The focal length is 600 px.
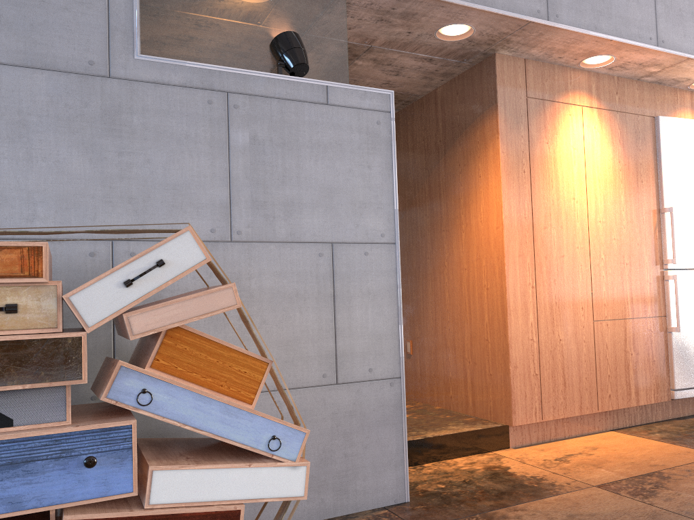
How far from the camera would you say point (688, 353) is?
479cm

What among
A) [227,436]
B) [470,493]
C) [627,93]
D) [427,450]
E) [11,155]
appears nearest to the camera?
[227,436]

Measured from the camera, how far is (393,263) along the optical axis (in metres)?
3.12

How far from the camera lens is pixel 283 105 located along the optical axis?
114 inches

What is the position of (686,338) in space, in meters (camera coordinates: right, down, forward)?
(2.51, 0.52, 4.79)

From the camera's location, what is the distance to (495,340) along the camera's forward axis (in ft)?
13.7

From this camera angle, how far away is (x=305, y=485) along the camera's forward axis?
2.08 m

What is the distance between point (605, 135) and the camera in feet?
15.0

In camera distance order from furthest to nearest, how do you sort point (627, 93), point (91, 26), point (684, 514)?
point (627, 93)
point (684, 514)
point (91, 26)

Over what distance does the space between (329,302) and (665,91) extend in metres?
3.67

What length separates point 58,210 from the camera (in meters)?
2.43

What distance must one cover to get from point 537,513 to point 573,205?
235cm

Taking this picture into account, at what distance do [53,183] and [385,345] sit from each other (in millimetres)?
1671

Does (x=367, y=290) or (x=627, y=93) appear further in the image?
(x=627, y=93)

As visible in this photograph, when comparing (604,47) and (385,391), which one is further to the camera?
(604,47)

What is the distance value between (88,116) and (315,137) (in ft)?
3.33

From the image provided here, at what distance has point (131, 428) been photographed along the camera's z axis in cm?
183

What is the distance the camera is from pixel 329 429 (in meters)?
2.91

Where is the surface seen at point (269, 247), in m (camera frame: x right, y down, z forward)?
(-0.49, -0.12, 2.82)

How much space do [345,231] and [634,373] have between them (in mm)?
2817

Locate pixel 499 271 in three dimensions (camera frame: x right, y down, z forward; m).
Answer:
(0.87, -0.01, 4.12)

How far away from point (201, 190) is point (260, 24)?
3.06ft

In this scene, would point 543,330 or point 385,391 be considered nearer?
point 385,391
